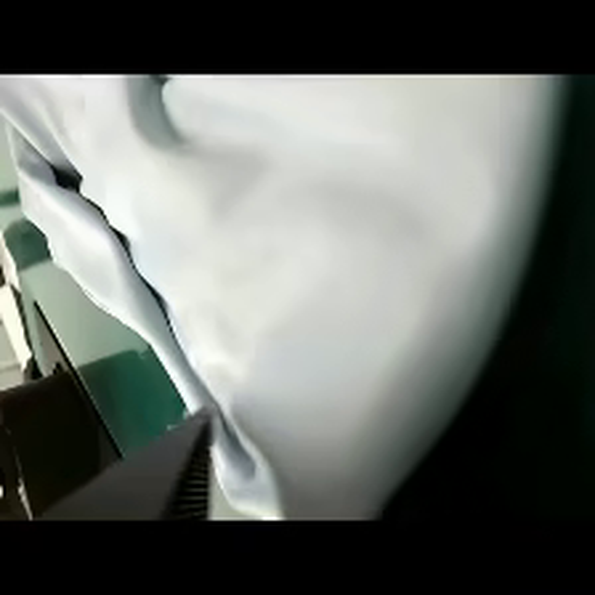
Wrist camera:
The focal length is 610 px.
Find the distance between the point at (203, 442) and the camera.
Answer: 151 millimeters.
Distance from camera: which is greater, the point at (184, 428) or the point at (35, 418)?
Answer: The point at (35, 418).
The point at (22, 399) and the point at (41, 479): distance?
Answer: 75 millimeters.
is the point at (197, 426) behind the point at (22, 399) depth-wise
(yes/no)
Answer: No.
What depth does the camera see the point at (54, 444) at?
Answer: 558 millimeters.
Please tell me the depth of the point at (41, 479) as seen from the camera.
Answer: 551 millimeters.
